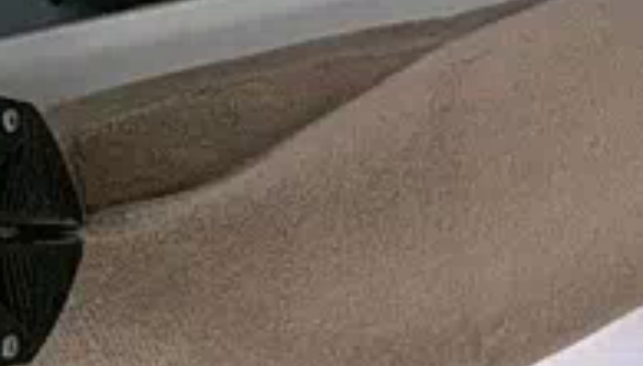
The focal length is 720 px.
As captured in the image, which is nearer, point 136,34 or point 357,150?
point 136,34

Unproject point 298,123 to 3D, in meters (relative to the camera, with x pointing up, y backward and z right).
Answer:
(0.021, -0.258, -0.008)

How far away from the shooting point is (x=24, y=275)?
0.599ft

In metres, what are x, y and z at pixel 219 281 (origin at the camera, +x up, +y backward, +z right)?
(-0.036, -0.254, -0.036)

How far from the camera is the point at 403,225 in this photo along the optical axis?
0.287m

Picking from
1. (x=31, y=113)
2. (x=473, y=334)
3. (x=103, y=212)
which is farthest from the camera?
(x=473, y=334)

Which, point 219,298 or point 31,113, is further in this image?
point 219,298

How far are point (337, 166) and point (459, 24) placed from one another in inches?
2.91

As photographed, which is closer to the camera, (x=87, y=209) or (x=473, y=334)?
(x=87, y=209)

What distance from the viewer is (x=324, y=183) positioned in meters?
0.265

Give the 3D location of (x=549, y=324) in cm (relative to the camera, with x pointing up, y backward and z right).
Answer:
(-6.6, -32.6, 10.5)

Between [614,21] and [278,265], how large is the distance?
18.1cm

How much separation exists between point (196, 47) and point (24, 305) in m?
0.104

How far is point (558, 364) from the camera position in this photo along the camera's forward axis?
356 mm

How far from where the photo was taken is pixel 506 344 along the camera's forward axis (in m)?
0.318

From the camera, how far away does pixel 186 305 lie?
9.77 inches

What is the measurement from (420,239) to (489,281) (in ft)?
0.142

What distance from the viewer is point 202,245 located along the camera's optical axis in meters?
0.248

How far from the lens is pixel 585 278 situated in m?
0.332

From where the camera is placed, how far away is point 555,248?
0.323 metres

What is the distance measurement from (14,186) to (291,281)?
11.5cm

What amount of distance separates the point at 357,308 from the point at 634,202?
0.150 m

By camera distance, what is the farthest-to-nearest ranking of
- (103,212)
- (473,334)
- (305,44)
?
(473,334)
(305,44)
(103,212)
